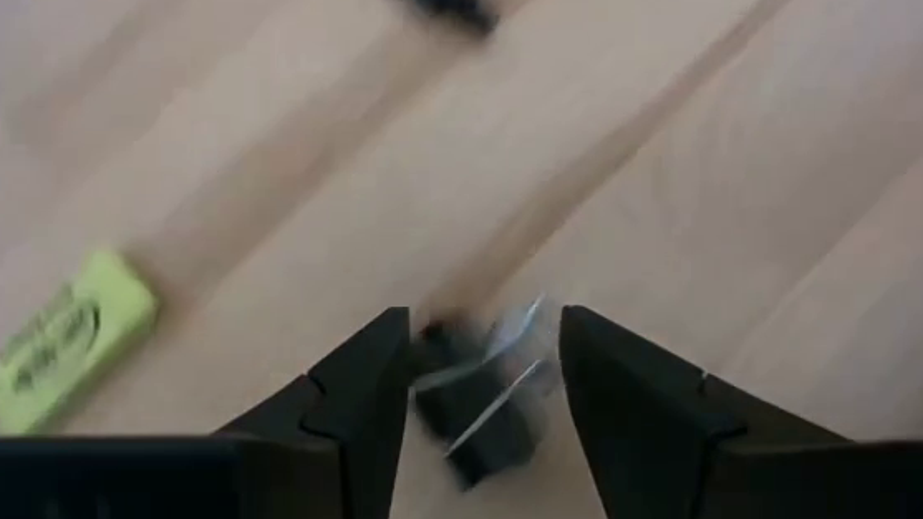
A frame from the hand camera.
Euclidean distance to the small black binder clip at (469, 408) from fingertips - 17 mm.
